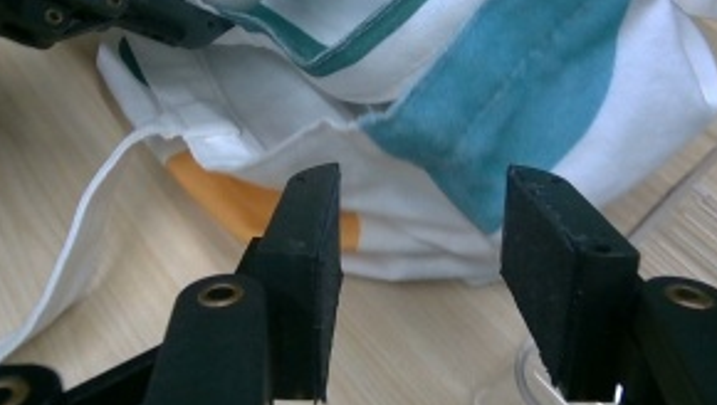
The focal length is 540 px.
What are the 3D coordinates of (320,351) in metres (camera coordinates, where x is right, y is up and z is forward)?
(-0.005, -0.021, 0.078)

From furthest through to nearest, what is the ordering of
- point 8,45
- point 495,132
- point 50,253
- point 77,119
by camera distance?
point 8,45, point 77,119, point 50,253, point 495,132

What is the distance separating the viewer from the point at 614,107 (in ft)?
0.542

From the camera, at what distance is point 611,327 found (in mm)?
75

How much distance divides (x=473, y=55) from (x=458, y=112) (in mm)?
16

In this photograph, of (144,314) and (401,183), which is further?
(144,314)

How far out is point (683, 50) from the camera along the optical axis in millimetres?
165

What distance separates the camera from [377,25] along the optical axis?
0.183 meters

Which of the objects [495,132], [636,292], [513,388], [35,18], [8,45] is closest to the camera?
[636,292]

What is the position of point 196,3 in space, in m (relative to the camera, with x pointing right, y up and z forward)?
(-0.064, 0.079, 0.211)

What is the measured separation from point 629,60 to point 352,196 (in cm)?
10.4

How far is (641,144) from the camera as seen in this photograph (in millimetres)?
172

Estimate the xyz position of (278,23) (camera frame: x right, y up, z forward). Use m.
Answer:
(-0.032, 0.073, 0.216)

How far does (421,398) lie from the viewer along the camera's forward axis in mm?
210

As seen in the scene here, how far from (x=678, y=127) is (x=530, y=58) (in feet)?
0.206

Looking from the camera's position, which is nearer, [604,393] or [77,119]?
[604,393]

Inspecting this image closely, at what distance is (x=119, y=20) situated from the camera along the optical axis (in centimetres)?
20.0

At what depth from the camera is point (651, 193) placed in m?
0.246

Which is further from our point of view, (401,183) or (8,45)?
(8,45)

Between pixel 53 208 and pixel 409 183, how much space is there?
0.548 ft

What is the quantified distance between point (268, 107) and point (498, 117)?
126 mm

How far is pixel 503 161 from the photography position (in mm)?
162

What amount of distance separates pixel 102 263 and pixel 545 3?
0.204 m
